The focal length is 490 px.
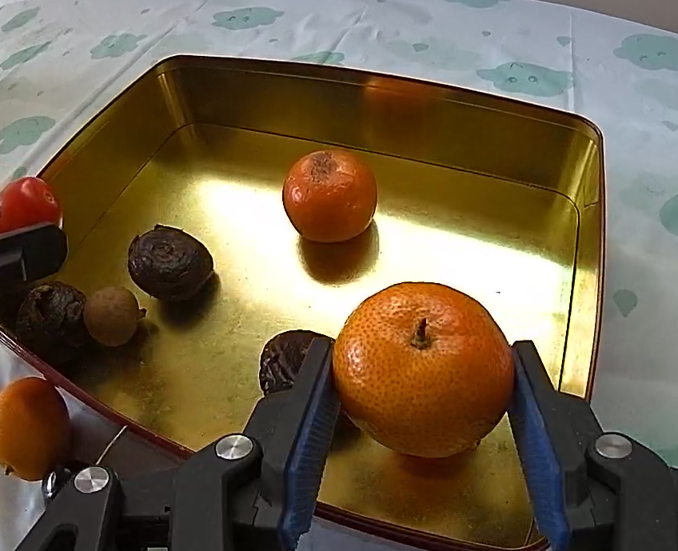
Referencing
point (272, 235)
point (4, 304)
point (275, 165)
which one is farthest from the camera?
point (275, 165)

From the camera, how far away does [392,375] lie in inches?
3.87

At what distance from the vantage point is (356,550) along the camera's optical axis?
14.4 centimetres

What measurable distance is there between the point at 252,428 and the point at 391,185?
17.1cm

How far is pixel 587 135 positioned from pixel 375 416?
0.514 ft

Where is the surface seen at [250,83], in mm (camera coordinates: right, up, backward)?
(-50, 100, -245)

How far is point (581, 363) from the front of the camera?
12.9cm

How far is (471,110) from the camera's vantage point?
208 mm

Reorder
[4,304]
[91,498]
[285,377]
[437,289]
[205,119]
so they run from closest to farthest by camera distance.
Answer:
[91,498] → [437,289] → [285,377] → [4,304] → [205,119]

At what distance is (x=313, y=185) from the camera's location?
0.199m

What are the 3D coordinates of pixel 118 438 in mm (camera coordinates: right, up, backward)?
(-89, -65, -174)

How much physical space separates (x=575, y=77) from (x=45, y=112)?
0.402 m

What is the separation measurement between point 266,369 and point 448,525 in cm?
7.9

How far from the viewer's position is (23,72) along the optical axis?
39.2cm

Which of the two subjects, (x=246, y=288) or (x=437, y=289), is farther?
(x=246, y=288)

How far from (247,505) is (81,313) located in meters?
0.154

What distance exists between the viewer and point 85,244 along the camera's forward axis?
0.236 meters

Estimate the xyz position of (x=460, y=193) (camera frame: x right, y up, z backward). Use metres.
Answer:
(0.059, 0.039, -0.230)

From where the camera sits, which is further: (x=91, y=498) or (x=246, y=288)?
(x=246, y=288)

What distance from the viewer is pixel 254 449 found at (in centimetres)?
8.1

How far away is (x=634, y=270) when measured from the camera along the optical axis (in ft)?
0.635

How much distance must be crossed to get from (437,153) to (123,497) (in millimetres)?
208

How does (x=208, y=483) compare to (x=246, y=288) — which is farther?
(x=246, y=288)
